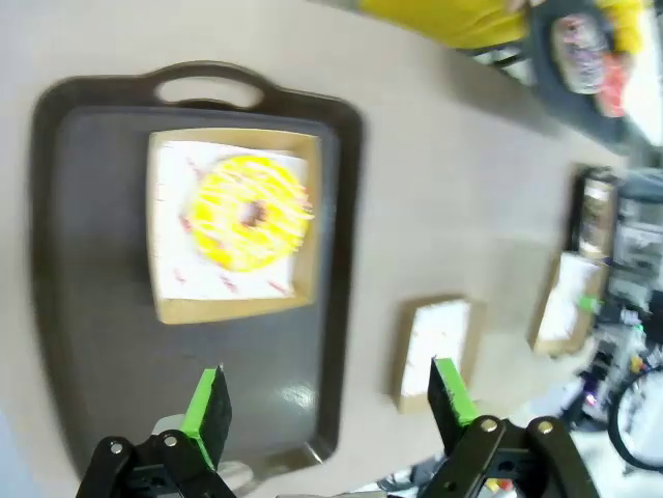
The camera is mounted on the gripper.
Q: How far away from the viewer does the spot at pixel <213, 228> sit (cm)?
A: roughly 27.2 cm
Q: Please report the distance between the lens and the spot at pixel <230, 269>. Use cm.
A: roughly 28.9 cm
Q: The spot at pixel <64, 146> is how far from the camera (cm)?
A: roughly 23.8 cm
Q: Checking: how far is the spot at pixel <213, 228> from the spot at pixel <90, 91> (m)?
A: roughly 0.150 m
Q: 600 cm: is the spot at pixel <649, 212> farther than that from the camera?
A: nope
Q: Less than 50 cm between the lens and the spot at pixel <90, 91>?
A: yep
